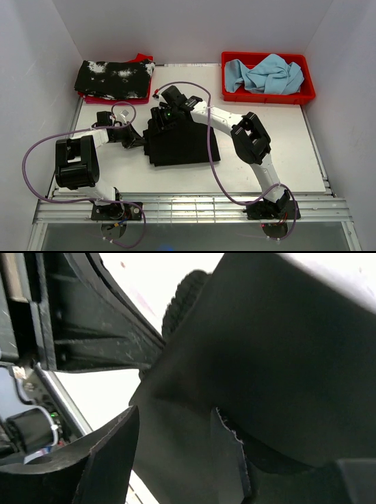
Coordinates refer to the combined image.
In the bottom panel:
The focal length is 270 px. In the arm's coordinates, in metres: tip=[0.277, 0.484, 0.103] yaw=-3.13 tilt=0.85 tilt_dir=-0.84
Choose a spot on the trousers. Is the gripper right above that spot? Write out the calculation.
Trousers: pixel (294, 367)
Where the gripper would land: (237, 383)
Offset right in the image ≈ 0.054 m
Offset up in the image ≈ 0.029 m
Image right, in the arm's axes = (cos(yaw), sin(yaw)) = (cos(-3.13), sin(-3.13)) = (-1.000, -0.012)
Image up, in the arm's axes = (-sin(yaw), cos(yaw)) = (0.012, -1.000)
Move = offset right × image right + offset up × image up = 0.054 × (-1.000, -0.012) + 0.029 × (0.012, -1.000) = (-0.054, -0.030) m
Goal = tip + move = (0.277, 0.484) + (-0.054, -0.030) = (0.223, 0.454) m
Distance to move = √((-0.054)² + (-0.030)²) = 0.062 m
Lined up (within 0.02 m)? 0.062 ≥ 0.02, so no
